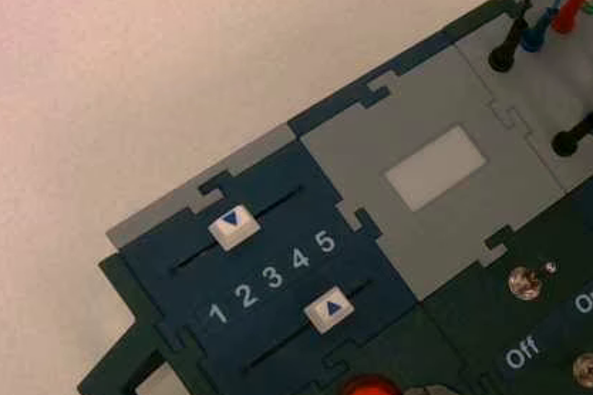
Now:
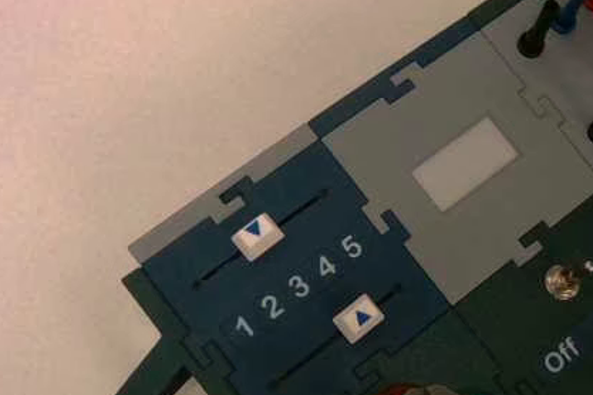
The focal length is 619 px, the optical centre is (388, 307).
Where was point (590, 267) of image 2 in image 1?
[551, 269]
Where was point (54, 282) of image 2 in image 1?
[28, 269]
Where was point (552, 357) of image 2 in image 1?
[513, 354]
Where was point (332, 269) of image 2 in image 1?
[305, 261]
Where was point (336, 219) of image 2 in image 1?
[311, 214]
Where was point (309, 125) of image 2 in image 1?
[288, 125]
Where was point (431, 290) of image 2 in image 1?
[400, 286]
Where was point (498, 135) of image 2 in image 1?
[468, 143]
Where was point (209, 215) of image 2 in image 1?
[187, 205]
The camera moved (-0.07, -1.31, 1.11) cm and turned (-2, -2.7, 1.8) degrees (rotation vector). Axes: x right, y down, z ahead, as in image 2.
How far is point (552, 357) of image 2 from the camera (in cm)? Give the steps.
Same point in image 1: (513, 354)
Lens distortion: small
Without the rotation = (513, 354) rotated by (2, 2.7, -1.8) degrees = (544, 328)
Disparity in y = 328 - 357 = -29 px
Pixels from centre = 328 - 307 = 21 px
Depth = (focal length · move down - pixels from centre · move ahead) / disparity = (619 · (-1.31) - 21 · 1.11) / (-29) = (-810.89 - 23.31) / (-29) = -834.2 / (-29) = 28.8 cm
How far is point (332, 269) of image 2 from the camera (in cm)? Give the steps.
Same point in image 1: (305, 261)
Lens distortion: small
Without the rotation = (305, 261) rotated by (2, 2.7, -1.8) degrees = (333, 242)
Disparity in y = 242 - 269 = -27 px
Pixels from centre = 242 - 307 = -65 px
Depth = (focal length · move down - pixels from centre · move ahead) / disparity = (619 · (-1.31) - (-65) · 1.11) / (-27) = (-810.89 - (-72.15)) / (-27) = -738.74 / (-27) = 27.4 cm
